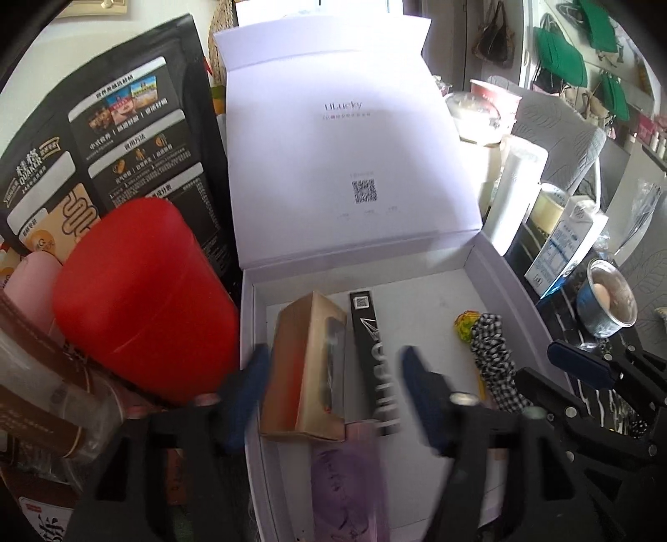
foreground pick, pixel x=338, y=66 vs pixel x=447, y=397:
Pixel x=447, y=397.
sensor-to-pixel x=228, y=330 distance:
156 mm.
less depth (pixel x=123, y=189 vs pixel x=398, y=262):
Pixel x=123, y=189.
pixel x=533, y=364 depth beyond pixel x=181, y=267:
44 mm.
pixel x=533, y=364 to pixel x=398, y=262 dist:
155 mm.
